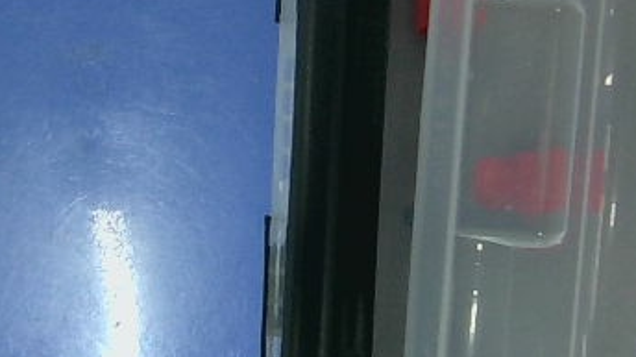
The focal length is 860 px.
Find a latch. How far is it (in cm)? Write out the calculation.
Pixel: (331, 110)
Endpoints: (292, 113), (383, 118)
Size in the image = sqrt((383 - 292)^2 + (118 - 113)^2) = 91 px
Actual size ≈ 3.2 cm
Distance from the camera = focal length * actual size / size in the image = 860 * 3.2 / 91 = 30.2 cm
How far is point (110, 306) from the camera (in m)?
0.470
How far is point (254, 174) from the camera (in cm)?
46.3
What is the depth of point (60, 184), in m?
0.465
